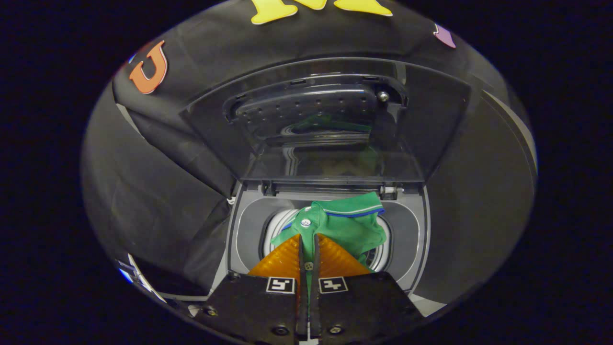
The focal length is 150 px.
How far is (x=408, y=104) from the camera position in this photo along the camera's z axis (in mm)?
112

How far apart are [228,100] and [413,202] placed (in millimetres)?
303

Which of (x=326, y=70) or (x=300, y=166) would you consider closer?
(x=326, y=70)

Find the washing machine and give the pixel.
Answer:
(412, 239)

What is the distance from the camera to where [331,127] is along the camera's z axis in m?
0.15

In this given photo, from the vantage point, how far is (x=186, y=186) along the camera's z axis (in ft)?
2.31

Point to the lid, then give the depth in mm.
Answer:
(325, 120), 148 mm

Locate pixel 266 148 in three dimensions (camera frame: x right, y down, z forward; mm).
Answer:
(-60, -39, 200)

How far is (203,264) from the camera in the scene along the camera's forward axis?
2.746 ft

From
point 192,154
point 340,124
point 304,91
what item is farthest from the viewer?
point 192,154

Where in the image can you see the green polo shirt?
(342, 225)

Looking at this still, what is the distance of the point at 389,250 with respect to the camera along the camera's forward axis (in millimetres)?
207

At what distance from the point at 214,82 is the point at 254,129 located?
16.36 inches

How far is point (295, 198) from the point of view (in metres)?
0.26

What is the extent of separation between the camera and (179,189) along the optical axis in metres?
0.66

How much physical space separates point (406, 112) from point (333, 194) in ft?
0.57

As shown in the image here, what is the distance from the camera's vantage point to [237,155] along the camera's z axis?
0.22m

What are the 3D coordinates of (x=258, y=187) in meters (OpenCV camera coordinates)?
(-0.100, 0.028, 0.285)

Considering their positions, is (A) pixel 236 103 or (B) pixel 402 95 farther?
(A) pixel 236 103

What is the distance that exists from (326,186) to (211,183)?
0.92 m
